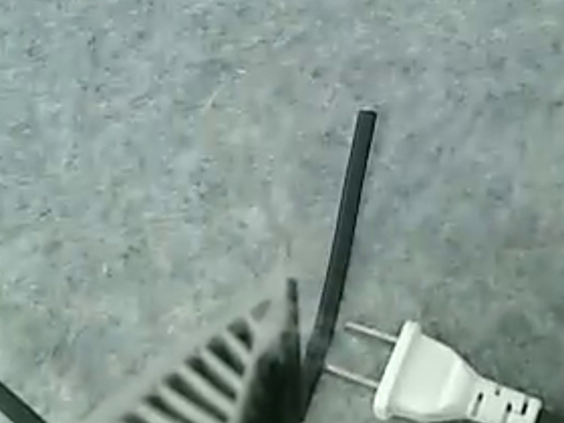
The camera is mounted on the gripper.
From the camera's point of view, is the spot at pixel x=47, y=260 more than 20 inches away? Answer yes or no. No.
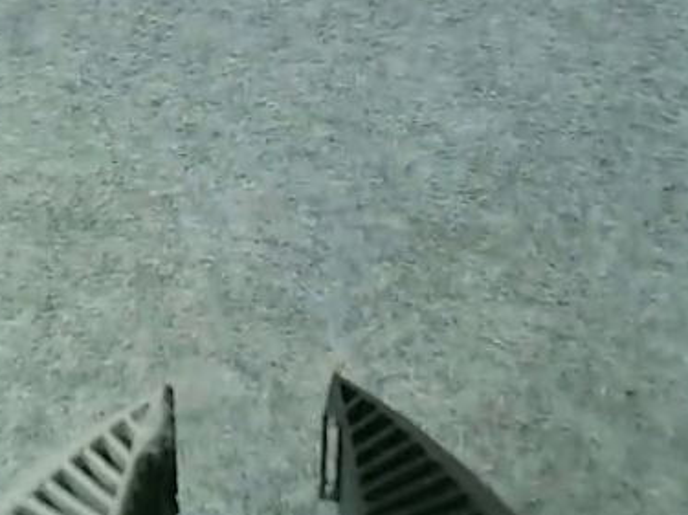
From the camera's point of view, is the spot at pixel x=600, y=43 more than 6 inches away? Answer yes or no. Yes.
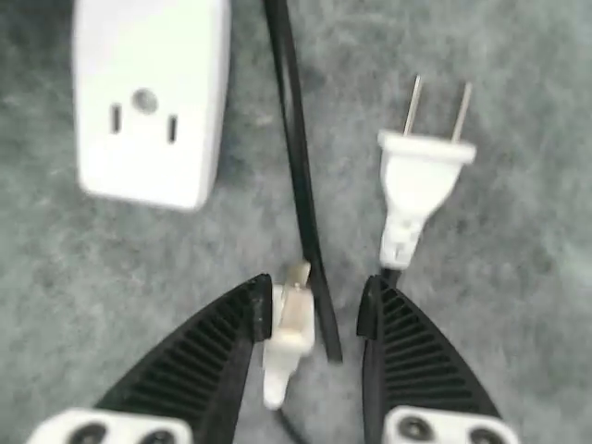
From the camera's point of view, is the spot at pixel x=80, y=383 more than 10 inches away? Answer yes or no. No.
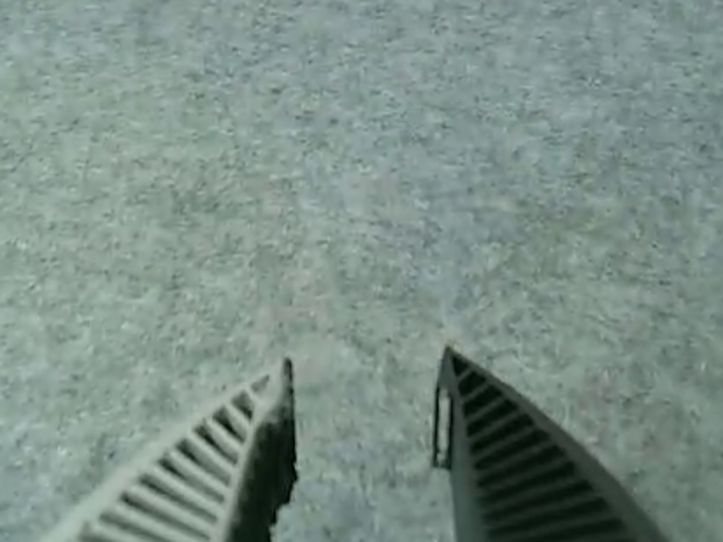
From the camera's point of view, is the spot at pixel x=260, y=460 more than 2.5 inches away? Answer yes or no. Yes.
